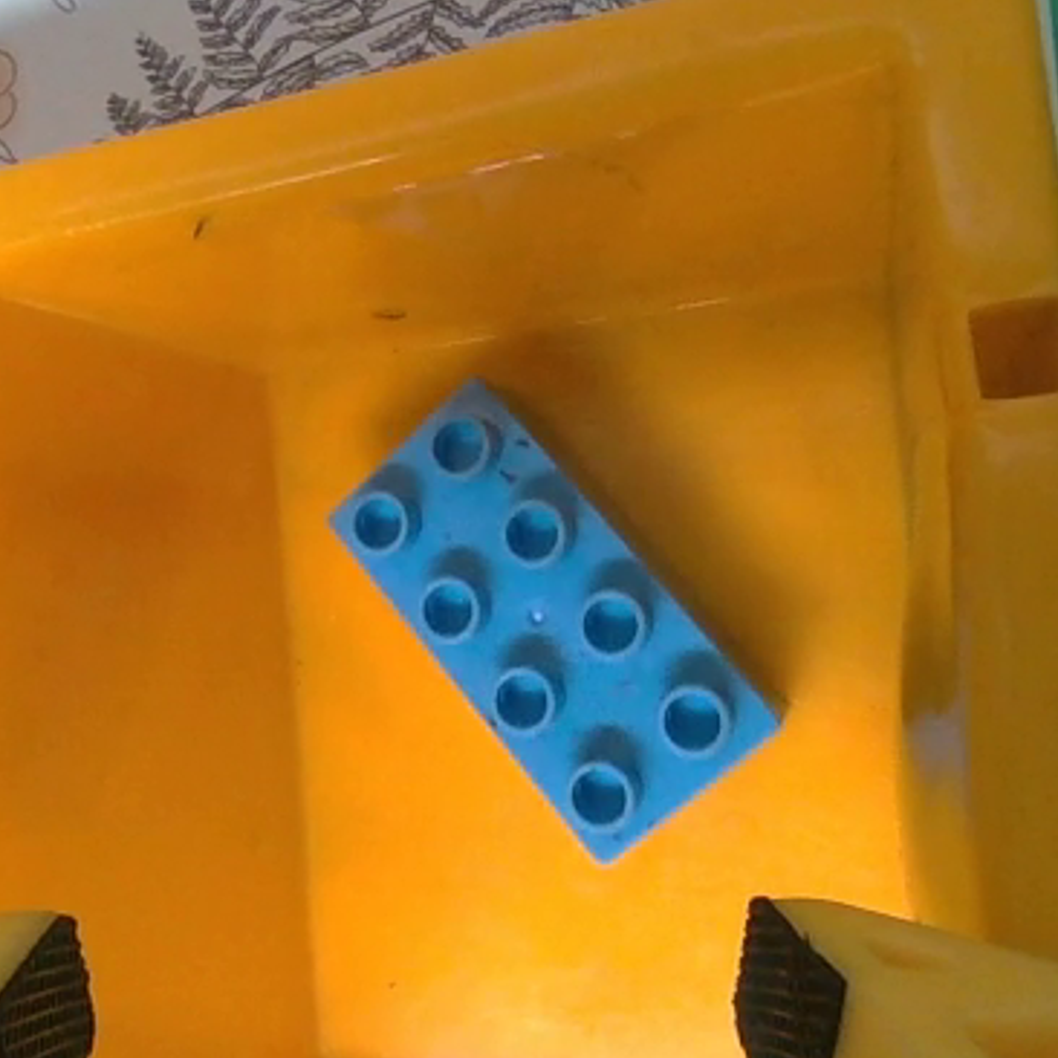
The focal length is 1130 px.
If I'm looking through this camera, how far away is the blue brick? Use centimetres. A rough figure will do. 16 centimetres
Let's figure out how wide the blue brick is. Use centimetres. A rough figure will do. 3 centimetres
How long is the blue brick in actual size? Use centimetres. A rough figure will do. 6 centimetres
